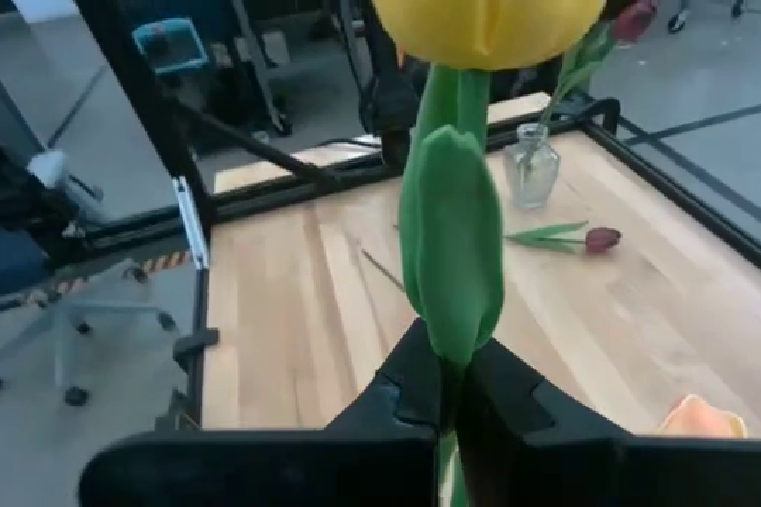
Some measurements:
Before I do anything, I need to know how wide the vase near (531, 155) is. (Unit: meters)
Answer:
approximately 0.078 meters
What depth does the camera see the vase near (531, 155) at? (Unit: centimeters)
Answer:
approximately 67.4 centimeters
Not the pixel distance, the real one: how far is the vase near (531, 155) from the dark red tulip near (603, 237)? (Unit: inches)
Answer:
approximately 6.2 inches
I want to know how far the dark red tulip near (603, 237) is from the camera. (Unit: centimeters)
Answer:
approximately 62.7 centimeters
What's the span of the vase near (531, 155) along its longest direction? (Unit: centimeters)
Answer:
approximately 13.0 centimeters
